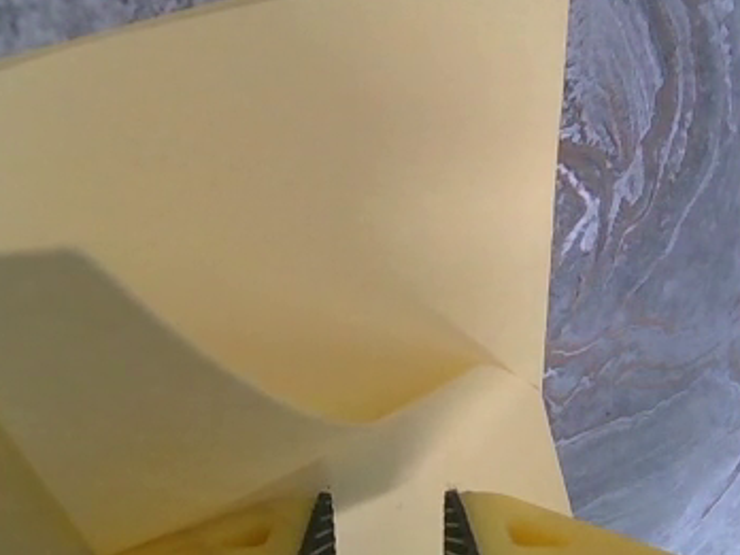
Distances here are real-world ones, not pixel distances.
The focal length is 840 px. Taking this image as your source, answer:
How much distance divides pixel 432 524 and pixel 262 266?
5.2cm

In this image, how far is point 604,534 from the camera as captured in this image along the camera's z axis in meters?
0.078

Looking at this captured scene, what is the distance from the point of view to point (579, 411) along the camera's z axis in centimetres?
13.5

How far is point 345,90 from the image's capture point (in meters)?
0.075

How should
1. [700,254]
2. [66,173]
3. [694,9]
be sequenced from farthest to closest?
1. [700,254]
2. [694,9]
3. [66,173]

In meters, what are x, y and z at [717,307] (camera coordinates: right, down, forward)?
(0.068, 0.006, 0.163)

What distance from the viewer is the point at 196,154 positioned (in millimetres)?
67

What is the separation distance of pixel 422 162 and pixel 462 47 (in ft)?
0.041

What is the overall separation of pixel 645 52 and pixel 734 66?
0.030m

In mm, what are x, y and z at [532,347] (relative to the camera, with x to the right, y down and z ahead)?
(22, 10, 116)

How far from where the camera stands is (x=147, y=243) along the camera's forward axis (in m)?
0.067

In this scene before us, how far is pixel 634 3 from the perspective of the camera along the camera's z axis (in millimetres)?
105

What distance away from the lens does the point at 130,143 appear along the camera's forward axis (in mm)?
62

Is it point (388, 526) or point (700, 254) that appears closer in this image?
point (388, 526)

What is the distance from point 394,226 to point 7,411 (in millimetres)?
41

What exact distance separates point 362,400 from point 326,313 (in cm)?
1.4

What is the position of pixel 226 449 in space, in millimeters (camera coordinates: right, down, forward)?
(-14, 16, 80)

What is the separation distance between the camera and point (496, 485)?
0.121m

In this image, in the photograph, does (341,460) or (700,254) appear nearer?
(341,460)

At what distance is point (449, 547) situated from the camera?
89mm

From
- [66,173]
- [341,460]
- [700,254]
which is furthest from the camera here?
[700,254]

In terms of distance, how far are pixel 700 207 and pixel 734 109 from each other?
0.017 meters
